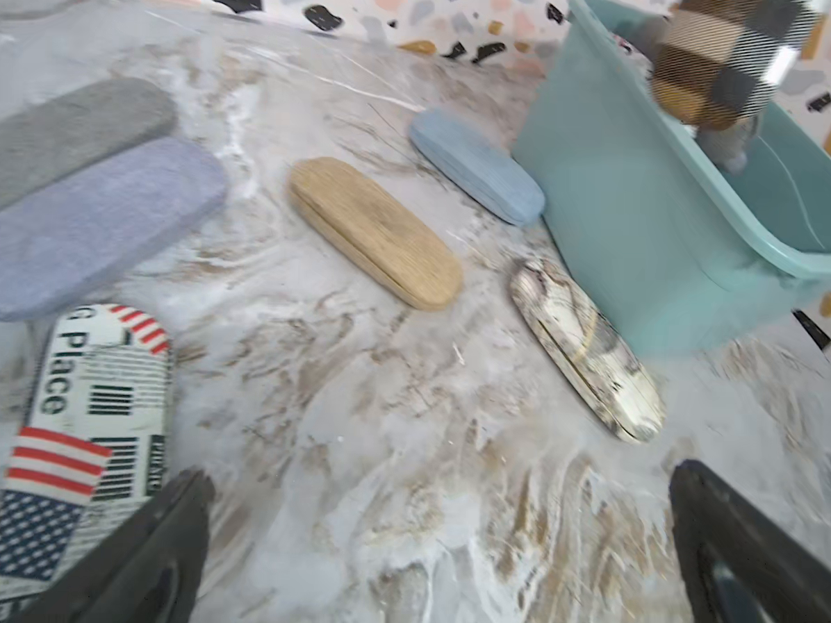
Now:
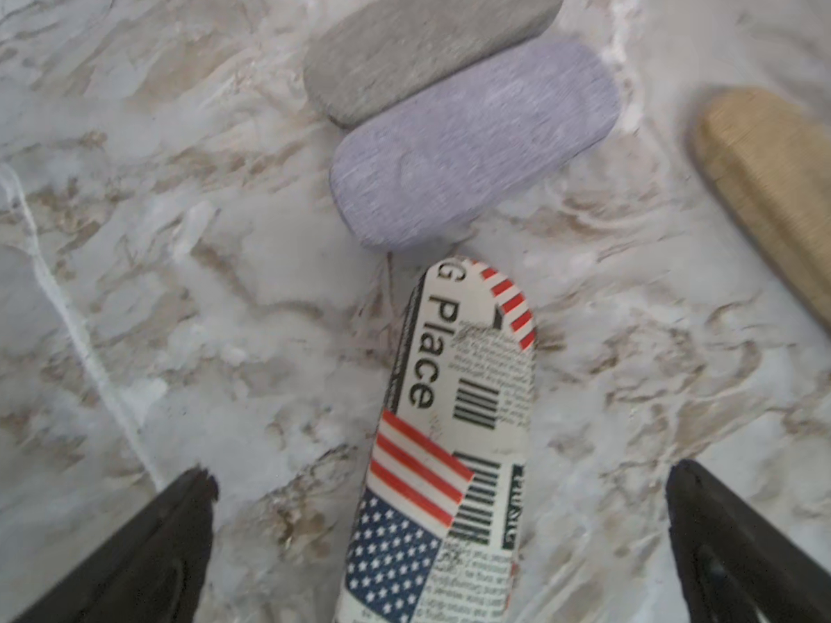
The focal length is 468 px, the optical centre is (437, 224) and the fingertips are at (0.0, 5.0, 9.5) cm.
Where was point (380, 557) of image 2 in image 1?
[19, 535]
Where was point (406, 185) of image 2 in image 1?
[31, 259]
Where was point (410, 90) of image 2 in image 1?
[32, 189]
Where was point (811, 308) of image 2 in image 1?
[378, 282]
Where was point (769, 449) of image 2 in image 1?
[363, 375]
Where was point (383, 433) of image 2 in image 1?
[17, 444]
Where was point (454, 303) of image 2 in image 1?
[83, 334]
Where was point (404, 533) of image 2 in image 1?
[44, 510]
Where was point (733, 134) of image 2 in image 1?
[308, 186]
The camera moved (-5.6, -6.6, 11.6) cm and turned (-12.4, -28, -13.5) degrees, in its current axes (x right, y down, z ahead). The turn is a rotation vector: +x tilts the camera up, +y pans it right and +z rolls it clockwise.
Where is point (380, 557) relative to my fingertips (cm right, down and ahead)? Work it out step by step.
Match in image 1: (19, 535)
Lens distortion: small
Without the rotation = (19, 535) rotated by (12.4, 28, 13.5) degrees = (308, 302)
Shift in y = 302 − 557 = -255 px
Pixels from centre = 302 − 224 = 78 px
Depth = (focal length × move down − pixels from centre × move ahead) ÷ shift = (468 × (-6.6) − 78 × 11.6) ÷ (-255) = (-3088.8 − 904.8) ÷ (-255) = -3993.6 ÷ (-255) = 15.7 cm
Right of the camera ≈ -1.9 cm
Down from the camera ≈ 10.5 cm
From the fingertips = (right, down, depth) − fingertips = (-1.9, 10.5, 15.7) − (0.0, 5.0, 9.5) = (-1.9, 5.5, 6.2) cm
Would closing now pinch that exact spot? no
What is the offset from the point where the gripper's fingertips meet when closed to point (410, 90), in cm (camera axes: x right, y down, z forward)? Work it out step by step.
Match in image 1: (32, 189)
Lens distortion: small
Without the rotation = (32, 189) rotated by (12.4, 28, 13.5) degrees = (344, 49)
Shift in x = 344 − 410 = -66 px
Pixels from centre = 344 − 437 = -93 px
Depth = (focal length × move right − pixels from centre × move ahead) ÷ shift = (468 × (-5.6) − (-93) × 11.6) ÷ (-66) = (-2620.8 − (-1078.8)) ÷ (-66) = -1542 ÷ (-66) = 23.4 cm
Right of the camera ≈ -1.3 cm
Down from the camera ≈ -6.3 cm
From the fingertips = (right, down, depth) − fingertips = (-1.3, -6.3, 23.4) − (0.0, 5.0, 9.5) = (-1.3, -11.3, 13.9) cm
Would closing now pinch that exact spot? no
